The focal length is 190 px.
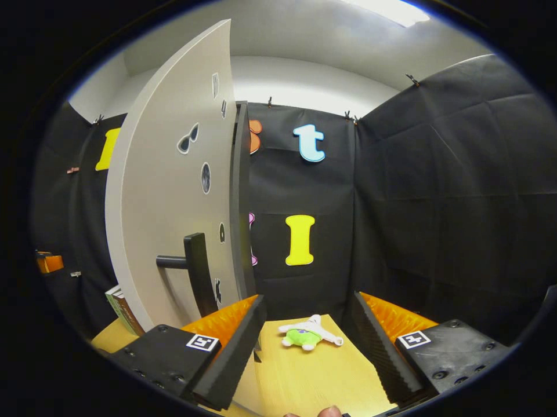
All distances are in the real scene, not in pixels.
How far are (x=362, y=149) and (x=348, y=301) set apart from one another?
3.969 feet

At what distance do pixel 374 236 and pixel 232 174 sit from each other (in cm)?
84.4

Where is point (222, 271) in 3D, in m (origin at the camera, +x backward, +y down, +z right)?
(-0.318, 0.132, -0.108)

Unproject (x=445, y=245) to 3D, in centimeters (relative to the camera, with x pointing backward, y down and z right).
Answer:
(-46.8, 15.4, 60.7)

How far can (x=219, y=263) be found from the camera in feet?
1.000

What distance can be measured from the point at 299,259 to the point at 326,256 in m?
0.186

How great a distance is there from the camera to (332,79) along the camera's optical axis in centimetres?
118.6

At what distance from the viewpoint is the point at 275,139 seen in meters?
1.015

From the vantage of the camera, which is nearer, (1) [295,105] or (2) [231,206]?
(2) [231,206]

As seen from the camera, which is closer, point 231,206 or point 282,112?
point 231,206

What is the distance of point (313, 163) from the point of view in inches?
42.24

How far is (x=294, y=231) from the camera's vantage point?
103.9 cm

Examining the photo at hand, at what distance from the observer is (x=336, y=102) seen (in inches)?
46.38

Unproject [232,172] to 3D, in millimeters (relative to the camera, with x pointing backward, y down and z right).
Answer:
(-445, -101, -114)

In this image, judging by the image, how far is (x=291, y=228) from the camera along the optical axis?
1036 mm

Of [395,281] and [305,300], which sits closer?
[395,281]

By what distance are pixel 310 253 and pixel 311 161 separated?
24.46 inches

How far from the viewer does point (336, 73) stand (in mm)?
1193

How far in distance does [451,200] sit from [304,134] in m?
0.905

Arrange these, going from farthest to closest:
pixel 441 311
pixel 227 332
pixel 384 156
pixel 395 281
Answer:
pixel 384 156, pixel 395 281, pixel 441 311, pixel 227 332

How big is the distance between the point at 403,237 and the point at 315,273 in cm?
59.3

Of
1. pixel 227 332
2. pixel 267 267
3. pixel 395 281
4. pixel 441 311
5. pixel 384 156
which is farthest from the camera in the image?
pixel 267 267

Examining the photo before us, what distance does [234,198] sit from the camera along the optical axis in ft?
1.449
